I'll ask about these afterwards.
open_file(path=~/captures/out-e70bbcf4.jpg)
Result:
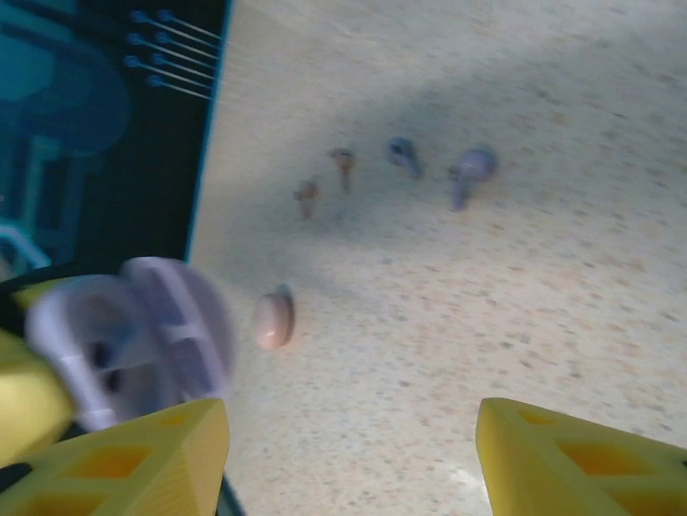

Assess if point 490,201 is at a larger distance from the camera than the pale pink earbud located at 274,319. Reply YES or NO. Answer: NO.
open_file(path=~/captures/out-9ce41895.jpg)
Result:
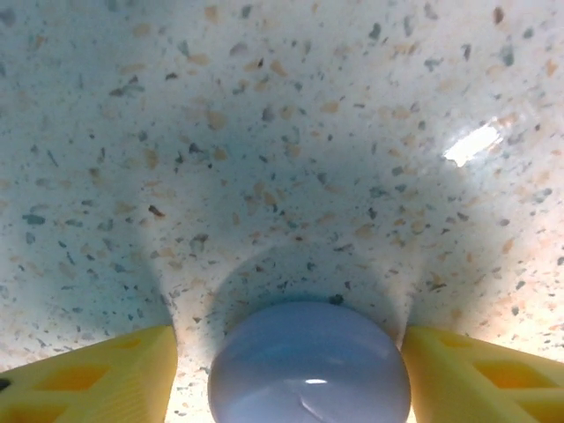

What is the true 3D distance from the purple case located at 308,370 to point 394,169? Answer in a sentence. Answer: The 3D distance between the purple case located at 308,370 and point 394,169 comes to 4.5 cm.
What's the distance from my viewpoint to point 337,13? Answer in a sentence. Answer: The z-distance from the camera to point 337,13 is 5.8 cm.
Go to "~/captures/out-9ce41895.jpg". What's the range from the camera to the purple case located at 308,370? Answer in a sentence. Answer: The distance between the lens and the purple case located at 308,370 is 7.2 cm.
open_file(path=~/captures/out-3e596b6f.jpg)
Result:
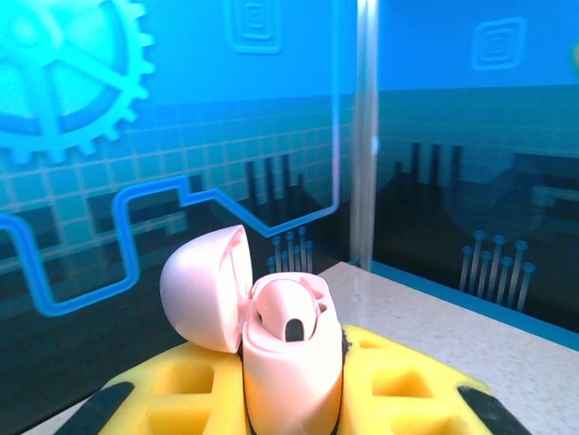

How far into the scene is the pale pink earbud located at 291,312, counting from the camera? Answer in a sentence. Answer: The distance between the lens and the pale pink earbud located at 291,312 is 6.6 cm.
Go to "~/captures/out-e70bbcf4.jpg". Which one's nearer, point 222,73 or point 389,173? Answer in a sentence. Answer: Looking at point 222,73 and point 389,173, the camera sits closer to point 389,173.
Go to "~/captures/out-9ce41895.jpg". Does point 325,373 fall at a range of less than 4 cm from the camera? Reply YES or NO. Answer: NO.
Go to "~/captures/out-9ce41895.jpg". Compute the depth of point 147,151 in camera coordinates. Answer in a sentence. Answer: The distance between the lens and point 147,151 is 7.1 cm.
